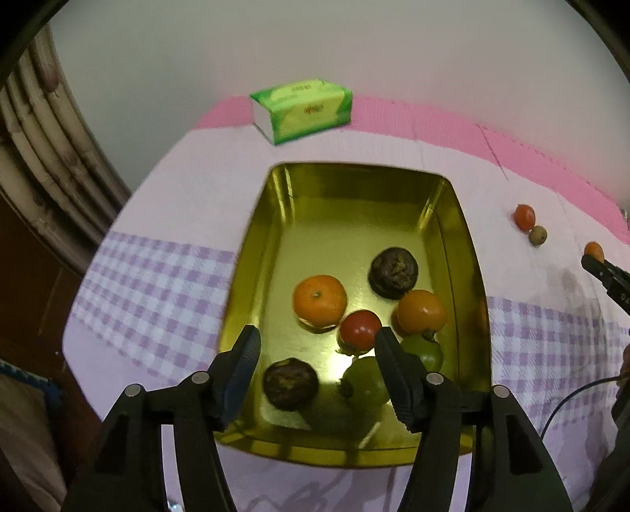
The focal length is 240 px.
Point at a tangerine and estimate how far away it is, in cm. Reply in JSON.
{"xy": [319, 301], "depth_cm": 16.4}
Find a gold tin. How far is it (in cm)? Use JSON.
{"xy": [353, 186], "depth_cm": 22.9}
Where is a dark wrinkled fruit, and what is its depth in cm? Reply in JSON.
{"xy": [393, 273], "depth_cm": 18.1}
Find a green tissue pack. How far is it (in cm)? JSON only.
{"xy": [304, 110], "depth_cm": 28.0}
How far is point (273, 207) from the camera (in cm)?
22.6
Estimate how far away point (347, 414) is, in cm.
15.0
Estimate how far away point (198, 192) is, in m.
0.270
